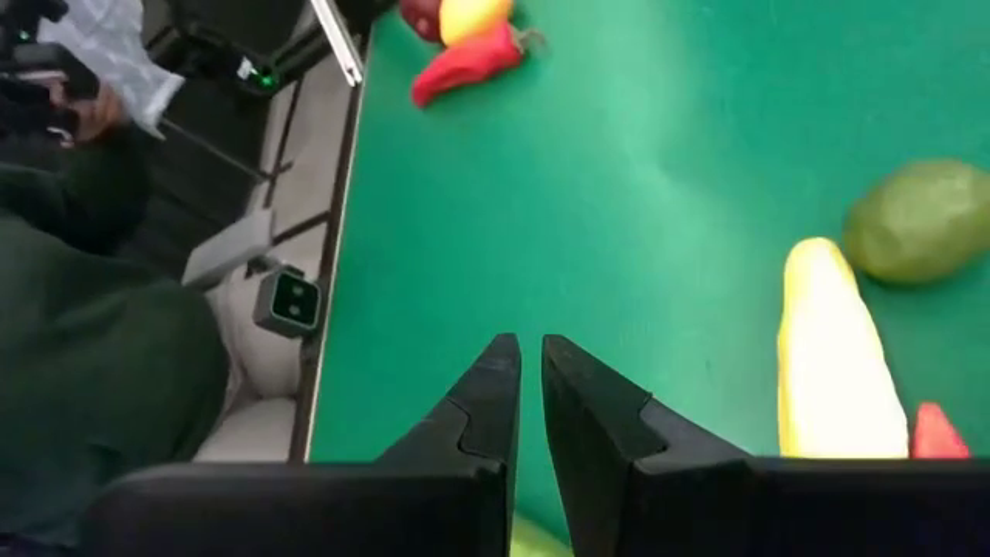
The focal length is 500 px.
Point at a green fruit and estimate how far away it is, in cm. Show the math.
Pixel: (916, 232)
Edge pixels: (916, 163), (916, 283)
Size in pixels = 283 - 163 = 120 px
Actual size ≈ 4.7 cm
Distance = focal length · actual size / size in pixels = 500 · 4.7 / 120 = 19.6 cm
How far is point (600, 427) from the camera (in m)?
0.07
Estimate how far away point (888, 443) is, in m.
0.17
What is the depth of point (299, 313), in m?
0.43
